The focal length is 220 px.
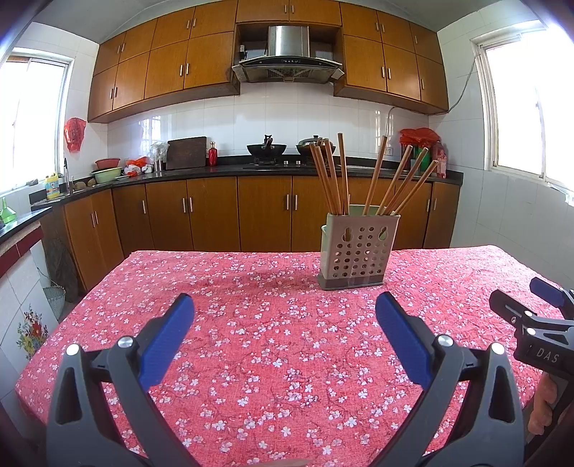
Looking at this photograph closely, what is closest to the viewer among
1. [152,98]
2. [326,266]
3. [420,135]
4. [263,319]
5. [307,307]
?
[263,319]

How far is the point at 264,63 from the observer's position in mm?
1315

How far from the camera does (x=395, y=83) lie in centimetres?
143.2

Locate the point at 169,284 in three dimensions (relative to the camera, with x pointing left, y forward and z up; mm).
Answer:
(230, 386, -98)

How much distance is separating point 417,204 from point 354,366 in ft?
5.75

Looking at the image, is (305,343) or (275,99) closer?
(305,343)

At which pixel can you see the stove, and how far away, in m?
(265, 161), 1.712 m

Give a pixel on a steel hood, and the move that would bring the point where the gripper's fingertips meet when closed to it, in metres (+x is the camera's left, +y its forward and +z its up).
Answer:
(289, 61), offset (-0.028, 1.185, 1.365)

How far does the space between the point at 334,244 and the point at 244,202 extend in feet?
4.18

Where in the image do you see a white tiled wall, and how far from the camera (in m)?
[222,126], 1.887 m

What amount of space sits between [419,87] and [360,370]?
7.446ft

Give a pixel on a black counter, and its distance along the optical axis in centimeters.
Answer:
[201,172], 150.4 centimeters

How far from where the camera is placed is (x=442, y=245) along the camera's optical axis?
5.732 ft

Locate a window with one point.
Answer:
(535, 111)

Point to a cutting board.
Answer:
(186, 153)

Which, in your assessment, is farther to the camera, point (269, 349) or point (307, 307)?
point (307, 307)

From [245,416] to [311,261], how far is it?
14.71 inches

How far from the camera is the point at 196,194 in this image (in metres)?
1.52

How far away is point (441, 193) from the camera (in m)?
1.57

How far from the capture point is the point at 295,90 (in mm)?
1792

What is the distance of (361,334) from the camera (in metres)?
0.28

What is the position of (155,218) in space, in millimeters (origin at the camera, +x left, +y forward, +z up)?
(1051, 1565, 131)

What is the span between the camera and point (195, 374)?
211mm
